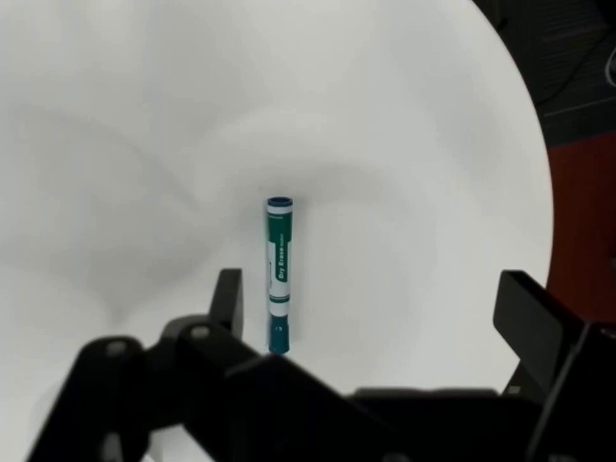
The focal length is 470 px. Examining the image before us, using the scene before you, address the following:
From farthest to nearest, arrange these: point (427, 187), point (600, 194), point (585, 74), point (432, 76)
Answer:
point (600, 194)
point (585, 74)
point (427, 187)
point (432, 76)

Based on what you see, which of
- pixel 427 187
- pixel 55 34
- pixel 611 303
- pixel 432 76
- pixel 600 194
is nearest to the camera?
pixel 55 34

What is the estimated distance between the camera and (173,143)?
12.93 inches

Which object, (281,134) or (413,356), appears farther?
(413,356)

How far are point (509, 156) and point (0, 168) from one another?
383 mm

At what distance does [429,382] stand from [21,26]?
0.43 meters

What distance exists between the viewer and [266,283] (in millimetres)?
380

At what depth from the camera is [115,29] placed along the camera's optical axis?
0.30 m

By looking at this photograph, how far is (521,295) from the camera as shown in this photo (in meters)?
0.15

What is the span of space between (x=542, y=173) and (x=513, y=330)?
0.30 meters

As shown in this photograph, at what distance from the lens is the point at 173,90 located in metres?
0.32

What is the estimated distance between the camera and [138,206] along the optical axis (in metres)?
0.34

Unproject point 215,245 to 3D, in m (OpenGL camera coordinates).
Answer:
(-0.071, -0.011, -0.360)

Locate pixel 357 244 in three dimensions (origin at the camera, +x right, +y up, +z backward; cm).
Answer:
(4.0, -1.1, -38.9)

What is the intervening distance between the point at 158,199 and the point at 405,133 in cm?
19.4

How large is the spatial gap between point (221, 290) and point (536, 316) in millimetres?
91

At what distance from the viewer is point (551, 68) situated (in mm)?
1298

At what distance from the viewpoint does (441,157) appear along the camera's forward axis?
0.38 meters

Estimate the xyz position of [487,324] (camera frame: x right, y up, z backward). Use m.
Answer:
(0.166, -0.087, -0.449)

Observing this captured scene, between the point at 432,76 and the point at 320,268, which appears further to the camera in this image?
the point at 320,268

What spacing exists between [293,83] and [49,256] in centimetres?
21.6

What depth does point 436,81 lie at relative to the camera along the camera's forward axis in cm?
36.2

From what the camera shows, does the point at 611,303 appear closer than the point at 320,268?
No
